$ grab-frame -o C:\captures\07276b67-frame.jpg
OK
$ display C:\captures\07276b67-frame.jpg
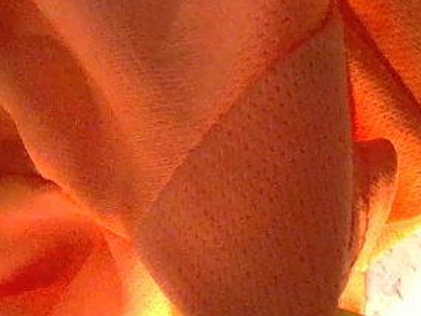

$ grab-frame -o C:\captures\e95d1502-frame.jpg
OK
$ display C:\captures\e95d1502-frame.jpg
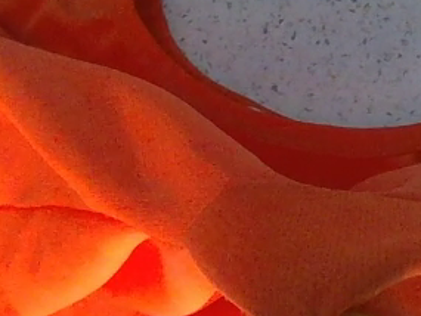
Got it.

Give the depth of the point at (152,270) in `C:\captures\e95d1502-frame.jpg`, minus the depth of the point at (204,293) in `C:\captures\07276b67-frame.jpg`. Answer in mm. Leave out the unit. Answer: 211
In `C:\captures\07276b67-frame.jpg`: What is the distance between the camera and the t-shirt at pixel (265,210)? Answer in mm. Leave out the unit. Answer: 78
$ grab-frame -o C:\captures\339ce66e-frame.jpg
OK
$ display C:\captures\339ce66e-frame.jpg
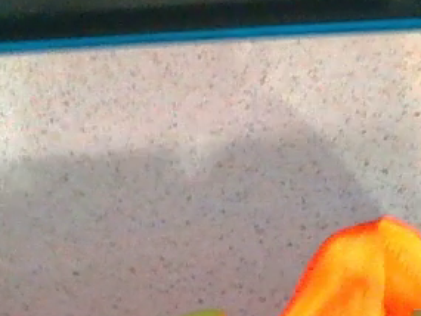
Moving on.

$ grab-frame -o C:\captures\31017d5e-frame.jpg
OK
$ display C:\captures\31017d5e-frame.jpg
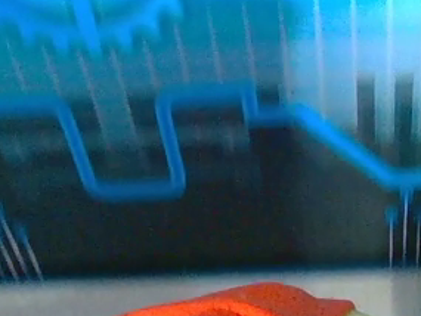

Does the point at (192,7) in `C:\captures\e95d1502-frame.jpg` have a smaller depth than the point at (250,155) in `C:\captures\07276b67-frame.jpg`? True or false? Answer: False
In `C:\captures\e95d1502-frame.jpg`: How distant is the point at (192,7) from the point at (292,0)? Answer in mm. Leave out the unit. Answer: 57
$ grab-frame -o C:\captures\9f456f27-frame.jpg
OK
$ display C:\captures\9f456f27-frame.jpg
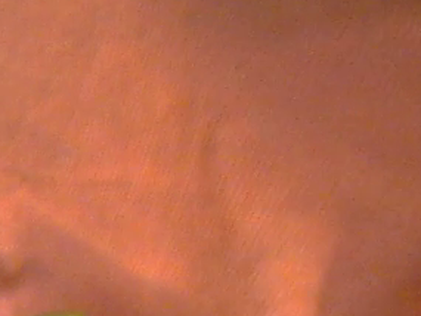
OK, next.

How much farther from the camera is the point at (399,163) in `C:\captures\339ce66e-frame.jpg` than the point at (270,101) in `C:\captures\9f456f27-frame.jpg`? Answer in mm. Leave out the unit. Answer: 262
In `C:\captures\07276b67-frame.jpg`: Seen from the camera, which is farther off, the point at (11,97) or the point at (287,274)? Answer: point at (11,97)
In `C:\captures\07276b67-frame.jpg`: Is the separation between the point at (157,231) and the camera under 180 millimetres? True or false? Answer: True
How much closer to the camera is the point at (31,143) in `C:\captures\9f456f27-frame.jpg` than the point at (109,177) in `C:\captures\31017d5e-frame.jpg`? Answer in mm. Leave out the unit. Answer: 556
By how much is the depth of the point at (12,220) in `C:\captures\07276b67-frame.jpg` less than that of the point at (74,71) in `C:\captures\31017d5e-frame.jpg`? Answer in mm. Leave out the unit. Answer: 437
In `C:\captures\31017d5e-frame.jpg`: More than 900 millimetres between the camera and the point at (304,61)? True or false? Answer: False
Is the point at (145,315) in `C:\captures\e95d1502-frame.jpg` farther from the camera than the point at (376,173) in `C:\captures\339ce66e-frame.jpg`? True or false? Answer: False
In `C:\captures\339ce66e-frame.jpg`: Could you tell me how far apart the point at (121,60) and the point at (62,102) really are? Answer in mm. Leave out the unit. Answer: 57
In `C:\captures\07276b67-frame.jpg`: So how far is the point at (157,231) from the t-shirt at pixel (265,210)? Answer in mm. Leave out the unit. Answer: 17
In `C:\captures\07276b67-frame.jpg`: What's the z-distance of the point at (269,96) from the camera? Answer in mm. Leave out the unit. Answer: 82
